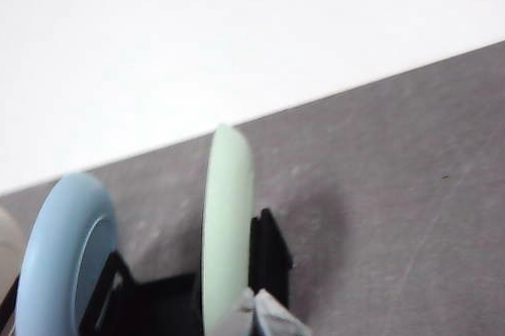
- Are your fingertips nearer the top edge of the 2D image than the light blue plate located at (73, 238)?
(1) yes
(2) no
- 2
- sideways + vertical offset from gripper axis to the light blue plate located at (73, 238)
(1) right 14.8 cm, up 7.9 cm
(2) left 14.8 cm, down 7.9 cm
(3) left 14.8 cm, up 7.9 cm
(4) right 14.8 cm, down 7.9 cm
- 2
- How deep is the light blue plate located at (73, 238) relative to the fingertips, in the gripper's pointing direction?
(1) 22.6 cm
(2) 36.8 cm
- 1
